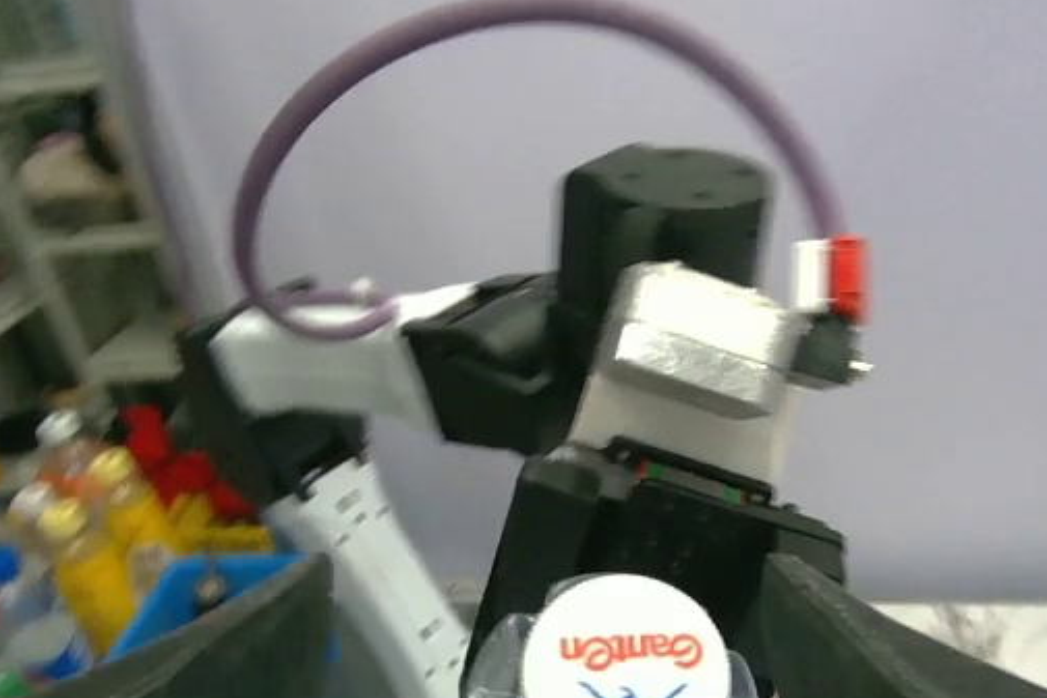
- the white cap at column 627, row 665 depth value (centimeters): 12.0
- the bottle at column 92, row 578 measured length (centimeters): 12.6
